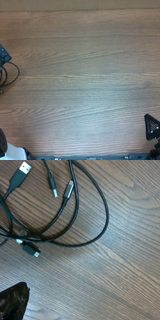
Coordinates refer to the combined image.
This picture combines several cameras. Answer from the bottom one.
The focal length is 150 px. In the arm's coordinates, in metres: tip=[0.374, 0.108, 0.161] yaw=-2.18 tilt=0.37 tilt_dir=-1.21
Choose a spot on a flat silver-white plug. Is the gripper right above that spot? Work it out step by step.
Flat silver-white plug: pixel (24, 168)
Going straight down, the gripper lands at: (79, 245)
Offset right in the image: about -0.081 m
Offset up in the image: about 0.120 m
Image right, in the arm's axes = (cos(yaw), sin(yaw)) = (cos(-2.18), sin(-2.18)) = (-0.572, -0.820)
Image up, in the arm's axes = (-sin(yaw), cos(yaw)) = (0.820, -0.572)
Move = offset right * image right + offset up * image up = -0.081 * (-0.572, -0.820) + 0.120 * (0.820, -0.572) = (0.145, -0.002) m
New position = tip + move = (0.374, 0.108) + (0.145, -0.002) = (0.519, 0.106) m
Length of the move = sqrt(0.145^2 + (-0.002)^2) = 0.145 m
Lined up (within 0.02 m)? 0.145 >= 0.02, so no
